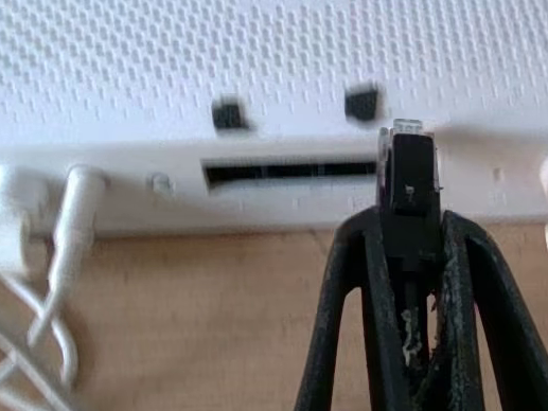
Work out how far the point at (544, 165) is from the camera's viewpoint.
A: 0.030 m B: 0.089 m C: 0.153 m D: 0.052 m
C
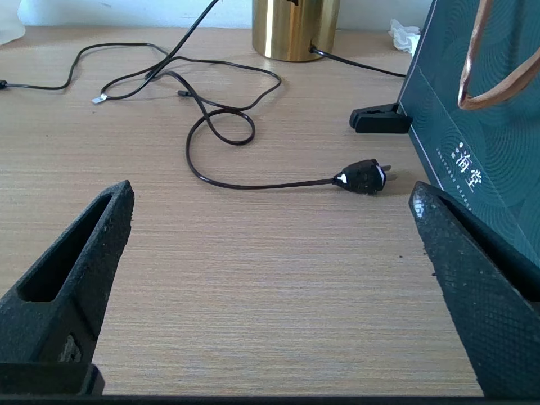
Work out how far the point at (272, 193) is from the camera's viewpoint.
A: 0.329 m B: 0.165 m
A
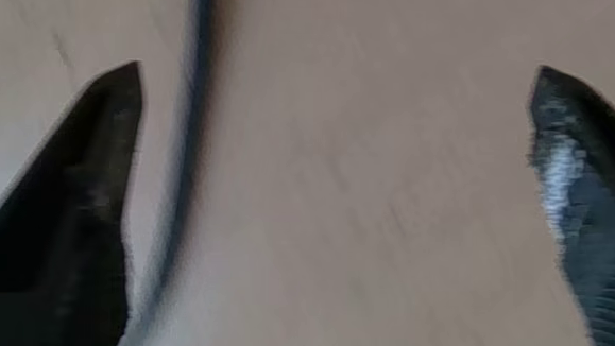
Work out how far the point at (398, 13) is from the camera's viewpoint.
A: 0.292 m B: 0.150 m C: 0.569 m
B
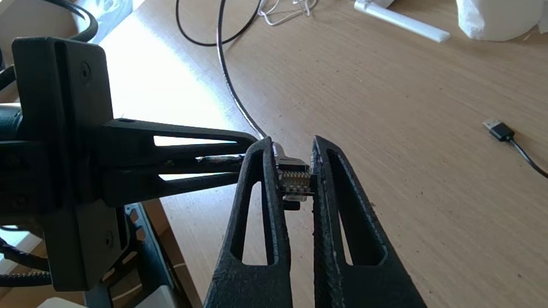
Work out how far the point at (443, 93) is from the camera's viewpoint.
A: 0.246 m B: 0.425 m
B
